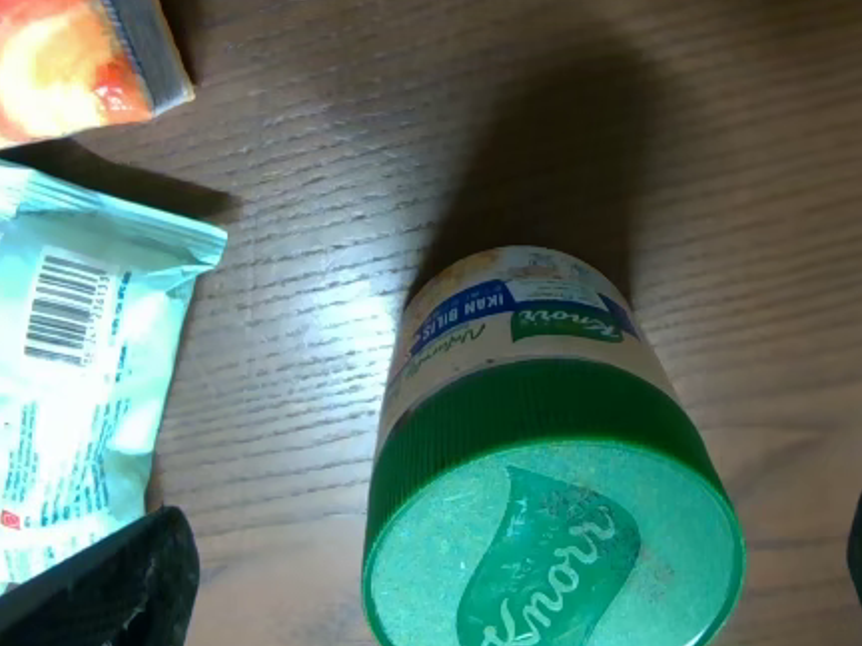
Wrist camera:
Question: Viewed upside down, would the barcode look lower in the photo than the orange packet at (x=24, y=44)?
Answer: no

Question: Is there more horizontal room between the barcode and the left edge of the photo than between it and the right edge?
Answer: no

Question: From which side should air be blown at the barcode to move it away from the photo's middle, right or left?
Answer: right

